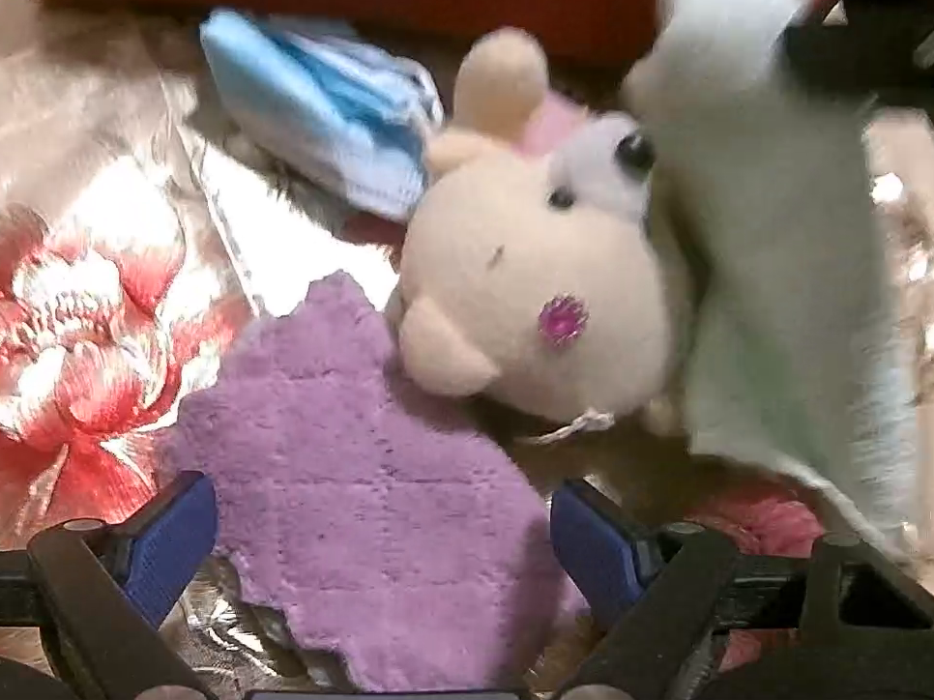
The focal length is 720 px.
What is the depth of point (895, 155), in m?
0.270
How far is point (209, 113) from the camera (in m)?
0.221
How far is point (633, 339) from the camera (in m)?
0.156
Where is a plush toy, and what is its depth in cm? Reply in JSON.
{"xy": [542, 277], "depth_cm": 15.4}
